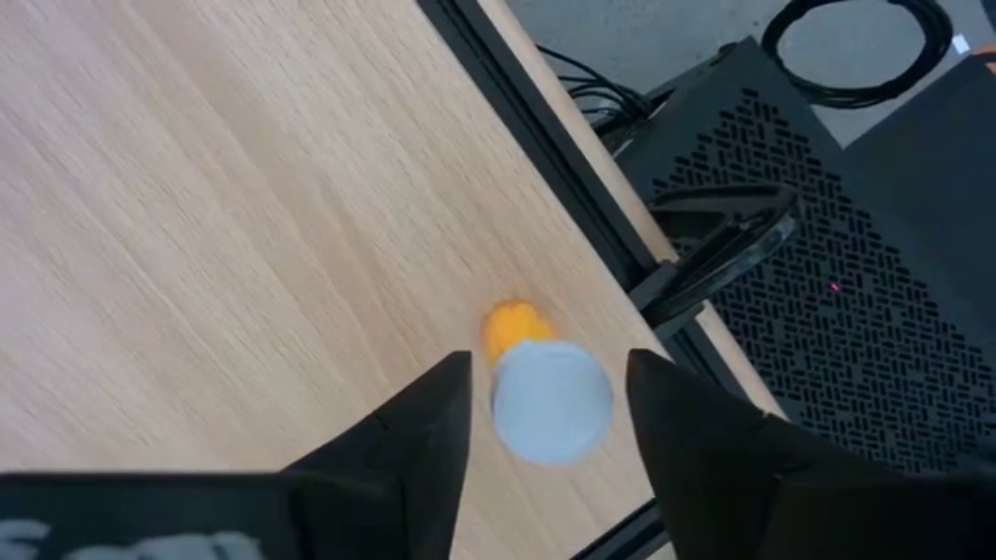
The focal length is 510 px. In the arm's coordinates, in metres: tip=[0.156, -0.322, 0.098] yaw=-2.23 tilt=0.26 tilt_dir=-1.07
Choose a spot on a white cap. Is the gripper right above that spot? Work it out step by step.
White cap: at (551, 400)
Going straight down, the gripper lands at: (549, 368)
Offset right in the image ≈ 0.000 m
Offset up in the image ≈ -0.006 m
Image right, in the arm's axes = (cos(yaw), sin(yaw)) = (cos(-2.23), sin(-2.23)) = (-0.612, -0.790)
Image up, in the arm's axes = (-sin(yaw), cos(yaw)) = (0.790, -0.612)
Move = offset right × image right + offset up × image up = 0.000 × (-0.612, -0.790) + (-0.006) × (0.790, -0.612) = (-0.005, 0.004) m
Target = tip + move = (0.156, -0.322) + (-0.005, 0.004) = (0.151, -0.318) m
Length of the move = √((-0.005)² + 0.004²) = 0.006 m
Lined up (within 0.02 m)? 0.006 < 0.02, so yes
